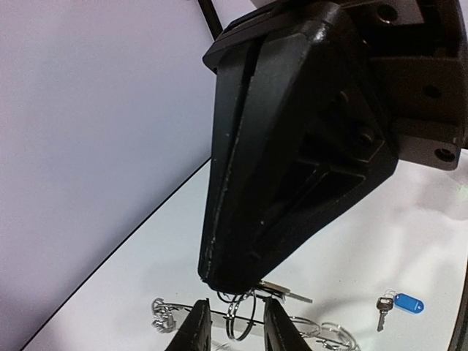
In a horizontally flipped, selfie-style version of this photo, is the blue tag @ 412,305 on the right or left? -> left
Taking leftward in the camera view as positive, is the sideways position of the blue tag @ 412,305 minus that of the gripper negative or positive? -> negative
